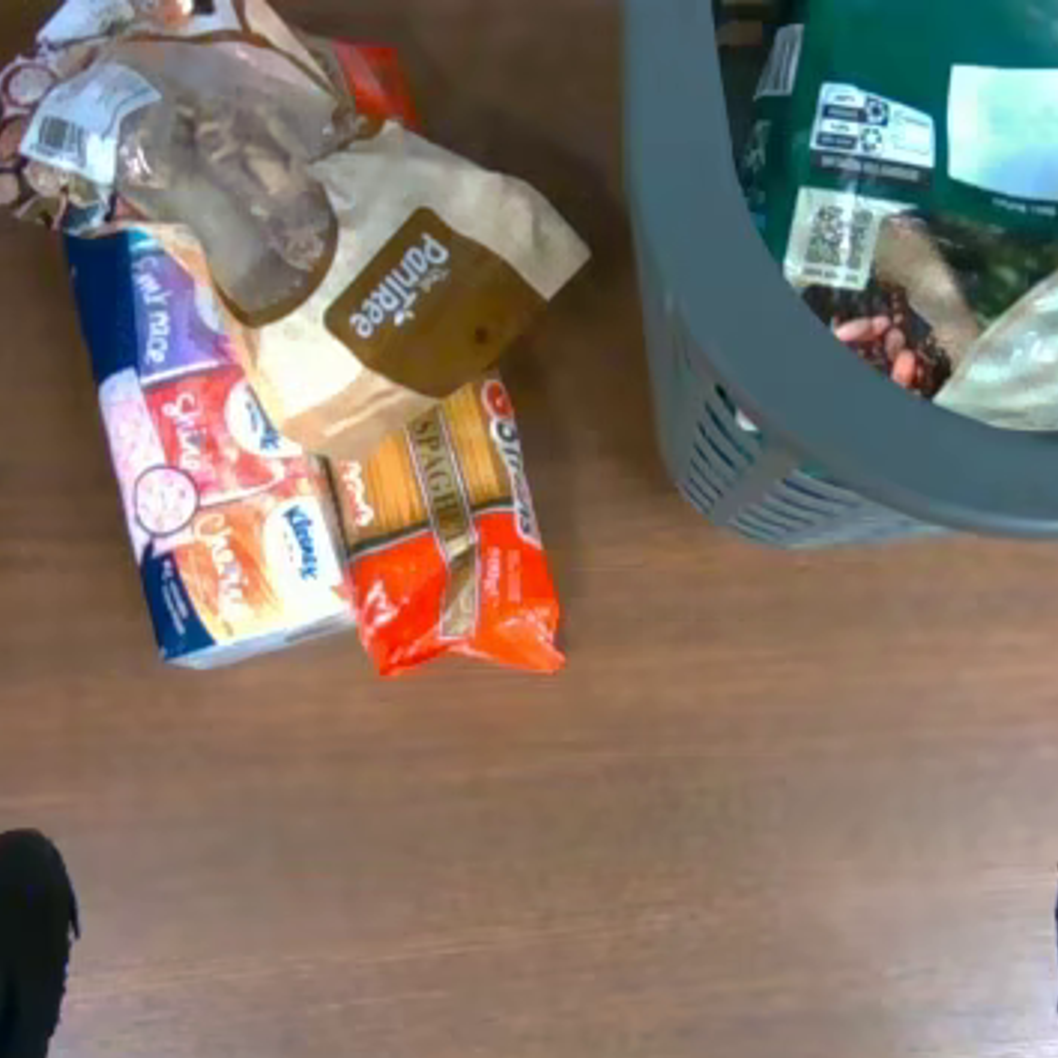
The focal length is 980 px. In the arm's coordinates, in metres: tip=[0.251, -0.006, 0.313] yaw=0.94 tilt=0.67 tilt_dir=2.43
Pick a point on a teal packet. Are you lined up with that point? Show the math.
Teal packet: pixel (1017, 153)
Spot straight below the gripper: (544, 783)
Offset right in the image ≈ 0.159 m
Offset up in the image ≈ 0.219 m
Image right, in the arm's axes = (cos(yaw), sin(yaw)) = (cos(0.94), sin(0.94)) = (0.590, 0.808)
Image up, in the arm's axes = (-sin(yaw), cos(yaw)) = (-0.808, 0.590)
Move = offset right × image right + offset up × image up = 0.159 × (0.590, 0.808) + 0.219 × (-0.808, 0.590) = (-0.083, 0.258) m
Goal = tip + move = (0.251, -0.006) + (-0.083, 0.258) = (0.168, 0.252) m
Distance to move = √((-0.083)² + 0.258²) = 0.271 m
Lined up (within 0.02 m)? 0.271 ≥ 0.02, so no
